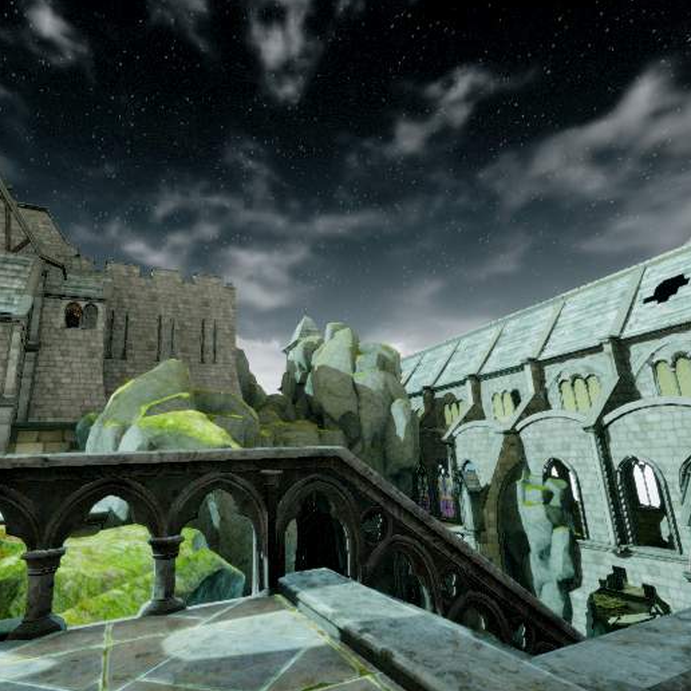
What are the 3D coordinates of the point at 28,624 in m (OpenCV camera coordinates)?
(-2.25, 1.99, 2.87)

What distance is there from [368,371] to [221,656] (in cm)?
3439

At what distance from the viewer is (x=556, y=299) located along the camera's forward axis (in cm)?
3660

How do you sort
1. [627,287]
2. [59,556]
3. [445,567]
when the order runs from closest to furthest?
[59,556] → [445,567] → [627,287]

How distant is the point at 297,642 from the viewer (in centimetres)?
268

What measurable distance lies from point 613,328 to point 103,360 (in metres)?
34.0

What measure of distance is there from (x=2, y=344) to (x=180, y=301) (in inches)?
506

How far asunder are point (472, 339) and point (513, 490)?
19102 mm

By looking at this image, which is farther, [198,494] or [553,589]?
[553,589]

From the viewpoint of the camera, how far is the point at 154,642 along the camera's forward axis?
8.90 feet

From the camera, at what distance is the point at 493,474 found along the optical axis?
2755 centimetres

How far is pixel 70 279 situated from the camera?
28801 millimetres

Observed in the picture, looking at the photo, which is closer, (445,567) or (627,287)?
(445,567)

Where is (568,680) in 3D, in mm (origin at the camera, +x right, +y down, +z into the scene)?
(1012, 1538, 2012)

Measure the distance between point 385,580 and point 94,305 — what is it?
1155 inches

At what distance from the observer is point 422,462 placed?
37.7 metres

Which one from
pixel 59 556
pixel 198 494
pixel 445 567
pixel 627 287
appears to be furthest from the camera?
pixel 627 287

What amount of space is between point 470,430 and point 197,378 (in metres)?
21.0

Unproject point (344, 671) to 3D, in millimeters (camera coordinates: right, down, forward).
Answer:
(-9, 1767, 2296)

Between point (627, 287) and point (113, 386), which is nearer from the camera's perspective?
point (113, 386)

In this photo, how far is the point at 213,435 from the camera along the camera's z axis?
13029 millimetres

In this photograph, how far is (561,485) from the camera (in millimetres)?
26962

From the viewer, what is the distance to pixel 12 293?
2349 cm
